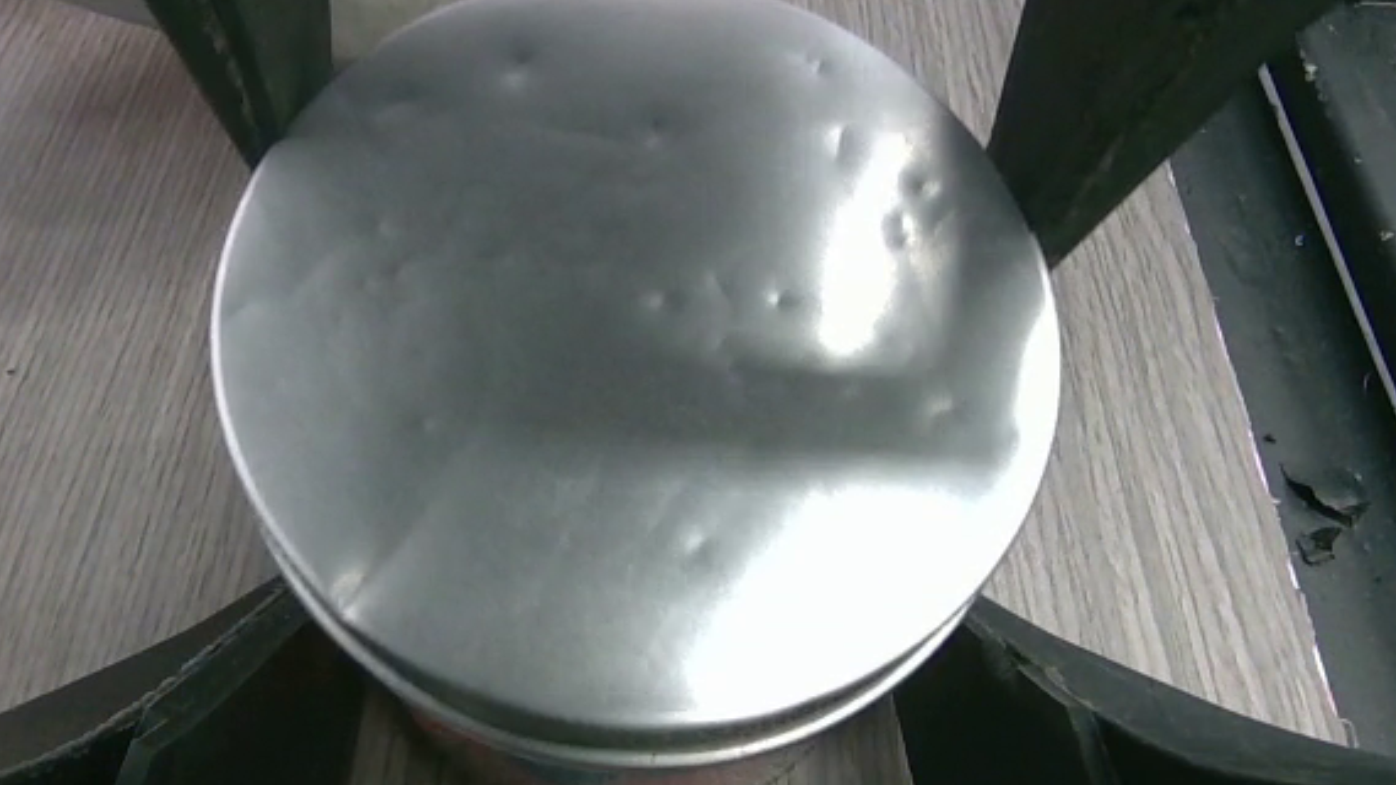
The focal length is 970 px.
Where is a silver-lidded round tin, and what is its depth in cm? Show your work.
Pixel: (636, 334)
Edges: (339, 74), (924, 659)
Size in the image = sqrt((924 - 339)^2 + (659 - 74)^2) = 827 px
True size ≈ 8.0 cm
Distance = focal length * true size / size in the image = 970 * 8.0 / 827 = 9.4 cm
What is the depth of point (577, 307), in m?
0.089
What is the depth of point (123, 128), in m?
0.204
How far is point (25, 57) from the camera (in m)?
0.214
